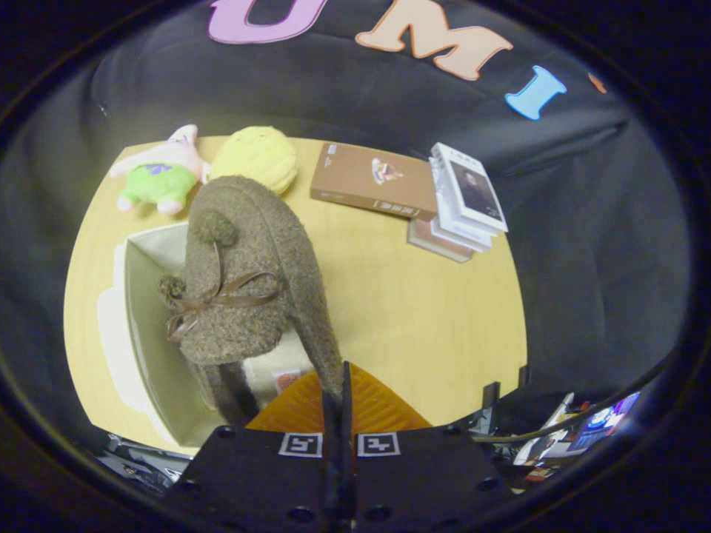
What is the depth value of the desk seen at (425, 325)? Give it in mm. Its depth is about 459 millimetres.
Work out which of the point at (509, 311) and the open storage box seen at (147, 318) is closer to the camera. The open storage box seen at (147, 318) is closer to the camera.
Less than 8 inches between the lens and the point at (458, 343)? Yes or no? no
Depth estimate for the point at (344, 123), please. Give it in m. About 0.605 metres from the camera.
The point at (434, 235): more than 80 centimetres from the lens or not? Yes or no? no
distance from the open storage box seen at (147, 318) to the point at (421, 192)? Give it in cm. My estimate is 53.6 centimetres.
